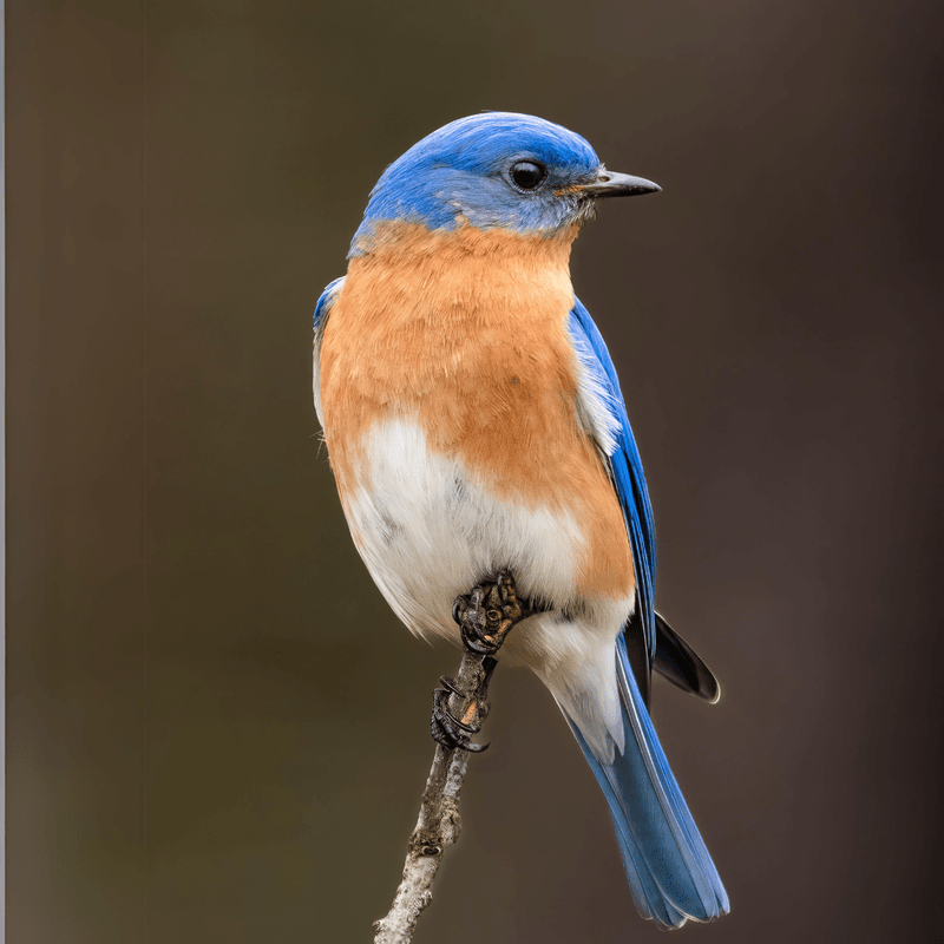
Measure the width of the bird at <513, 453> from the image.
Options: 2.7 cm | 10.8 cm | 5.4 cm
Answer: 5.4 cm
